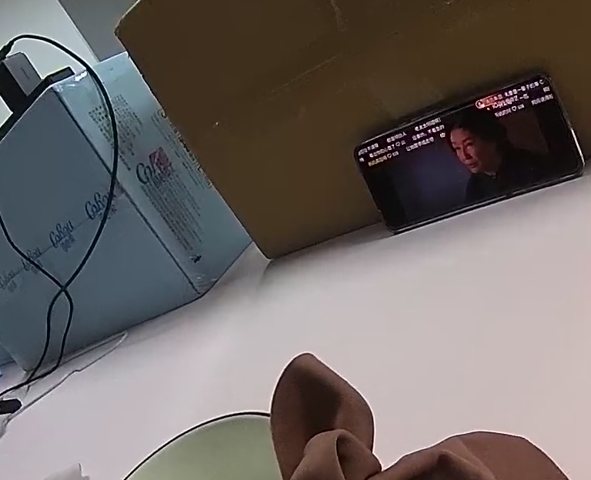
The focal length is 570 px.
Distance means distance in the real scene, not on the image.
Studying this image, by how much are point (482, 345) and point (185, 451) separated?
0.15 metres

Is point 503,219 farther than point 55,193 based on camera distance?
No

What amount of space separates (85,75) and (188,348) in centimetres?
31.2

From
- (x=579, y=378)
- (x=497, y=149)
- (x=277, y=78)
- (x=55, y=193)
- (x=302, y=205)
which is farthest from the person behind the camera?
(x=55, y=193)

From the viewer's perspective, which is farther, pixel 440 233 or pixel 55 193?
pixel 55 193

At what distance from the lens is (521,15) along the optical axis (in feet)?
1.16

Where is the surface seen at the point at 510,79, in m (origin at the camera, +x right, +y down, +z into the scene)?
(0.147, -0.119, 0.376)

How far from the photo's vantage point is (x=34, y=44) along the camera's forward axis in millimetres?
3357

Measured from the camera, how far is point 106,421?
1.507ft

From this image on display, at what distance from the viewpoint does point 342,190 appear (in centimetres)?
49.5

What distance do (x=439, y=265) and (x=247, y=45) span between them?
0.795ft

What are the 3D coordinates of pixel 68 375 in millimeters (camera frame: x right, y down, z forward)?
(-287, 159, 669)

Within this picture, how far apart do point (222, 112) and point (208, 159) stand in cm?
5.2

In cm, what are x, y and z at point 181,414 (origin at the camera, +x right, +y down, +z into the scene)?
(-8.1, 11.9, 38.3)

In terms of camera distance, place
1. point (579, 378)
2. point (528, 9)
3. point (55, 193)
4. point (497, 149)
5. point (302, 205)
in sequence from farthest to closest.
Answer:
point (55, 193) > point (302, 205) > point (497, 149) > point (528, 9) > point (579, 378)

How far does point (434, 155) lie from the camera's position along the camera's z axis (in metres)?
0.42

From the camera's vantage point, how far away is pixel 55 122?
1.825ft

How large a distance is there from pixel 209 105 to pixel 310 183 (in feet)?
0.38

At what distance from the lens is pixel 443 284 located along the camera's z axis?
0.34 meters

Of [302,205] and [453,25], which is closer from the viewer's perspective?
[453,25]

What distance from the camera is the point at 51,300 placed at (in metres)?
0.72

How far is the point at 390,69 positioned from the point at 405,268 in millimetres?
153

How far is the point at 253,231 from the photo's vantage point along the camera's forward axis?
56.1 centimetres
